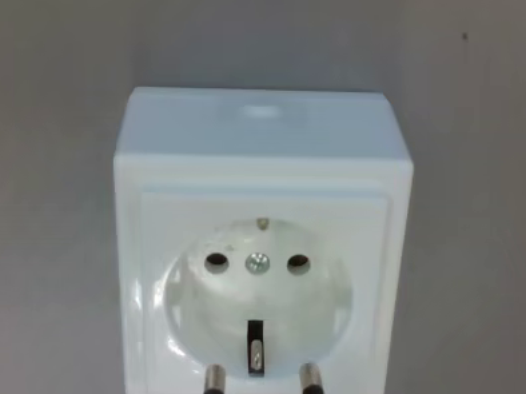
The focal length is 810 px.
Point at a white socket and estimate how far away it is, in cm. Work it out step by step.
Pixel: (263, 199)
Edge pixels: (118, 242), (401, 247)
Size in pixels = sqrt((401 - 118)^2 + (247 - 242)^2) = 283 px
Actual size: about 5.8 cm
Depth = focal length * actual size / size in pixels = 810 * 5.8 / 283 = 16.6 cm
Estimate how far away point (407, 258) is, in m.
0.224
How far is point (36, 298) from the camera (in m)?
0.228
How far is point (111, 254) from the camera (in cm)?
22.2
